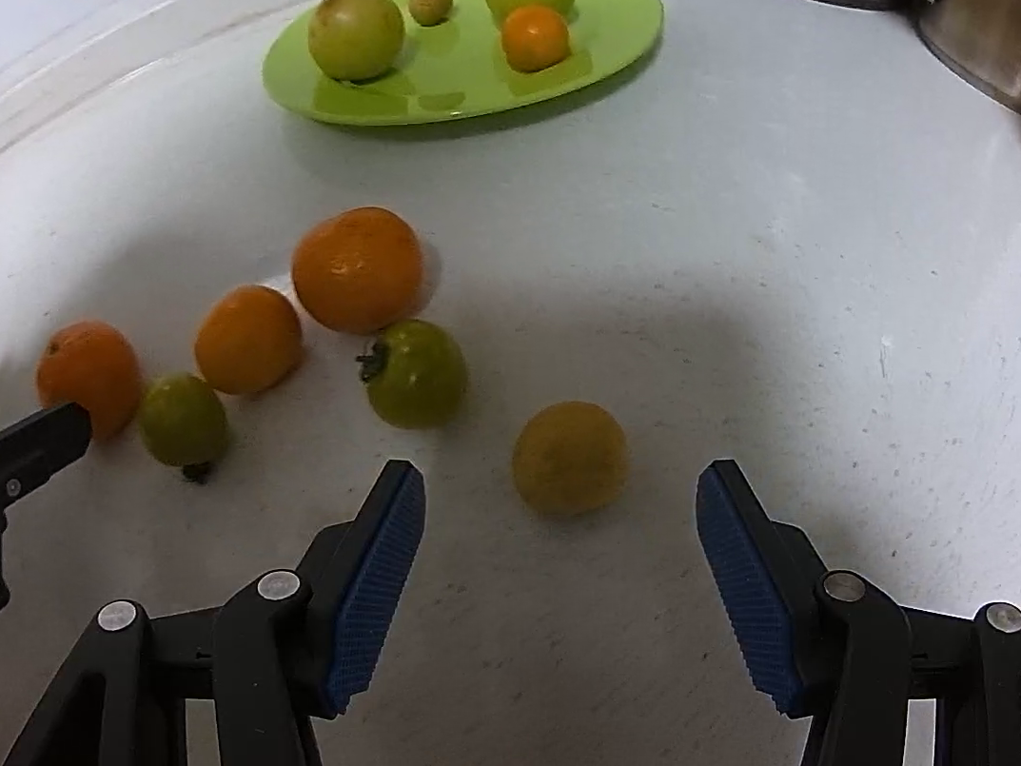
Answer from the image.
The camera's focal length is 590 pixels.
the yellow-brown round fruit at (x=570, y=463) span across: 2.7 cm
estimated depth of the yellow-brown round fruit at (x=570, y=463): 12.8 cm
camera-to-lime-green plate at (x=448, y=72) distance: 27.1 cm
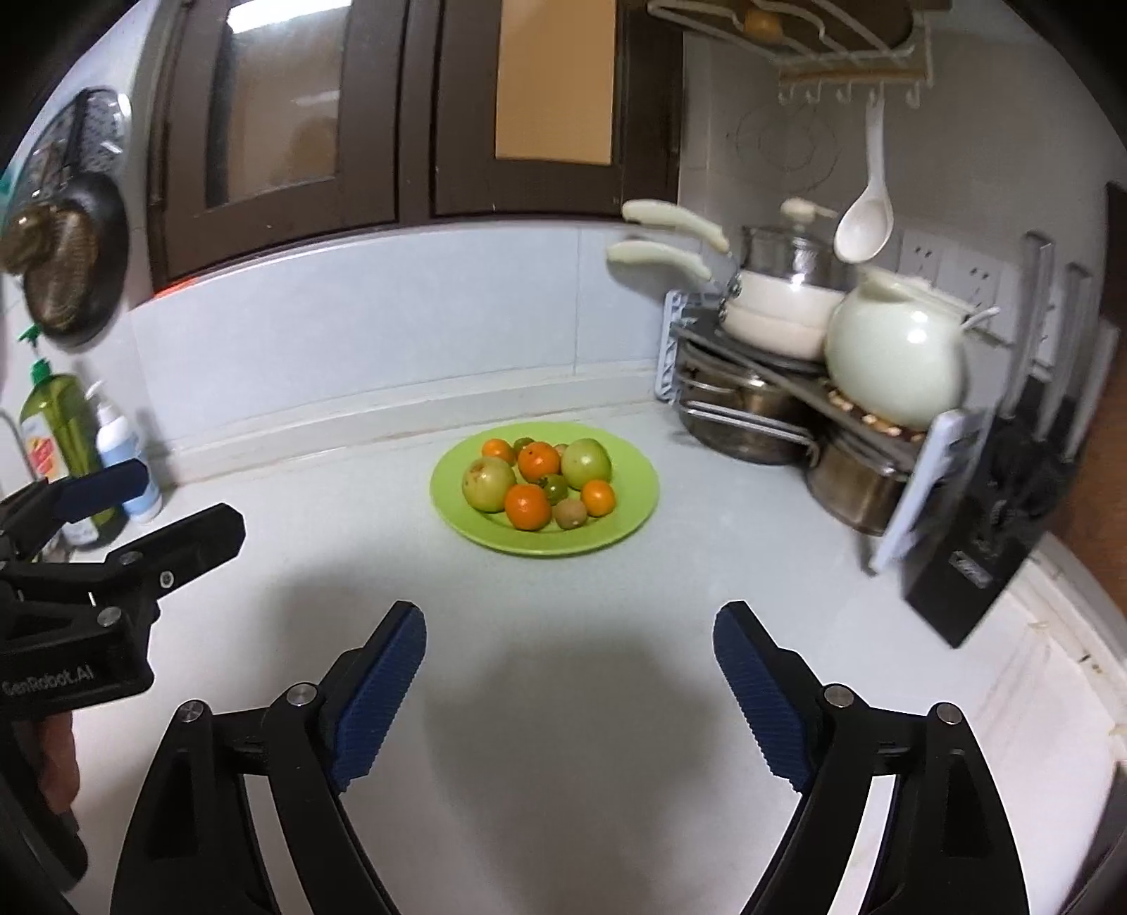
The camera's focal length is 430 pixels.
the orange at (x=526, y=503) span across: 3.6 cm
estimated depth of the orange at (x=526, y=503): 35.3 cm
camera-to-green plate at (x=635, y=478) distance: 42.5 cm
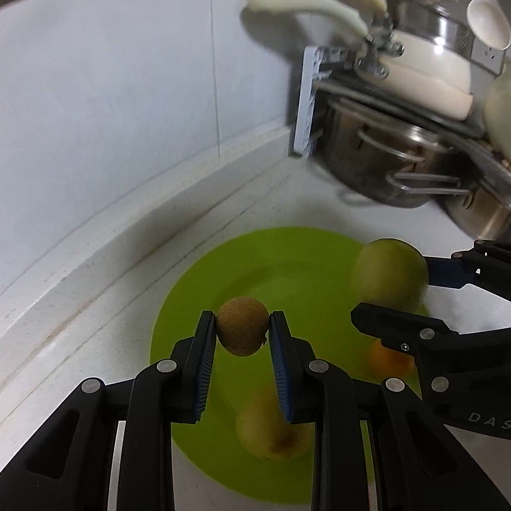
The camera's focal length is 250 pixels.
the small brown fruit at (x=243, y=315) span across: 2.2 cm
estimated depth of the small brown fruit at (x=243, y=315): 10.8 cm
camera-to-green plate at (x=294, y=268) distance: 21.4 cm
